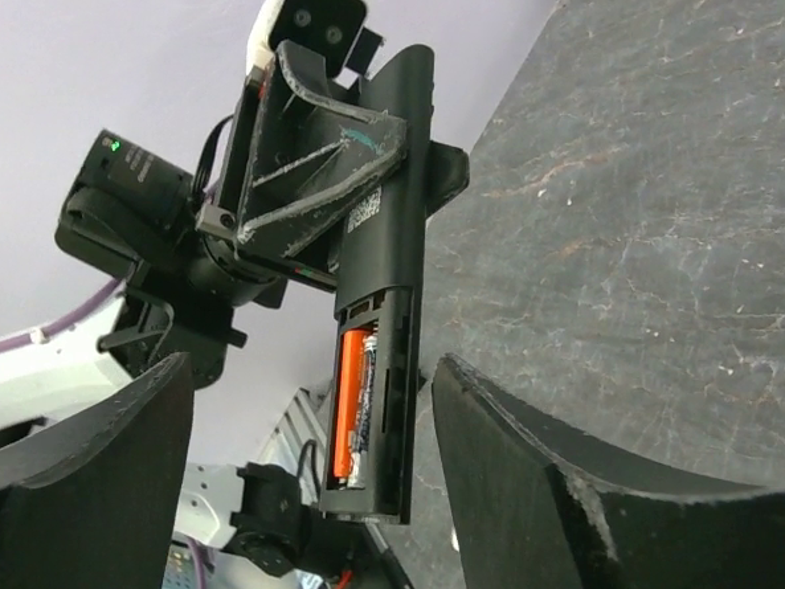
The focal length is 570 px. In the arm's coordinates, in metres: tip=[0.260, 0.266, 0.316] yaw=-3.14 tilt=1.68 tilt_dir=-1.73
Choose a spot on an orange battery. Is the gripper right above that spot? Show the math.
Orange battery: pixel (355, 336)
Going straight down, the gripper lands at: (366, 389)
Gap right in the image: about 0.000 m
Gap up in the image: about 0.018 m
Image right, in the arm's axes = (cos(yaw), sin(yaw)) = (cos(-3.14), sin(-3.14)) = (-1.000, -0.002)
Image up, in the arm's axes = (-sin(yaw), cos(yaw)) = (0.002, -1.000)
Move = gap right * image right + gap up * image up = 0.000 * (-1.000, -0.002) + 0.018 * (0.002, -1.000) = (0.000, -0.018) m
New position = tip + move = (0.260, 0.266) + (0.000, -0.018) = (0.260, 0.248) m
Distance to move = sqrt(0.000^2 + (-0.018)^2) = 0.018 m
Lined up (within 0.02 m)? 0.018 < 0.02, so yes
